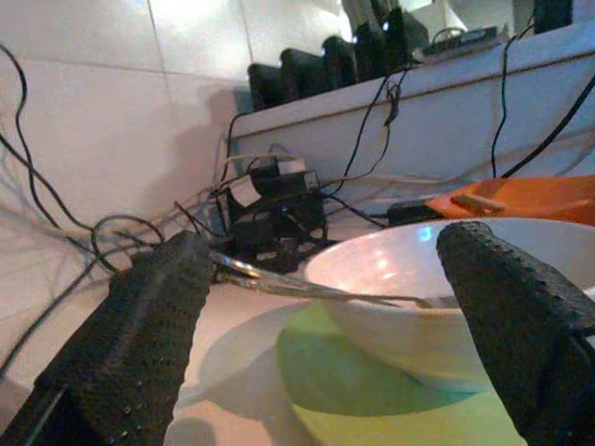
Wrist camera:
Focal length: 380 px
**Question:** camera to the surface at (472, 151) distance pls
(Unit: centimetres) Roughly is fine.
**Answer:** 56 centimetres, roughly.

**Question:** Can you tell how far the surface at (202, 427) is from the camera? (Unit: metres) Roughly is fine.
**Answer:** Its depth is about 0.23 metres.

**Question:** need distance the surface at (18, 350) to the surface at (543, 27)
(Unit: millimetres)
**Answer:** ~771 millimetres

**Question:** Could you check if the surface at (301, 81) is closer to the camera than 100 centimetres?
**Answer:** Yes.

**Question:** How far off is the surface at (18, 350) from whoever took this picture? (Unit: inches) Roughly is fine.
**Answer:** It's 15 inches away.

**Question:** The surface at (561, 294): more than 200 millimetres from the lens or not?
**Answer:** No.

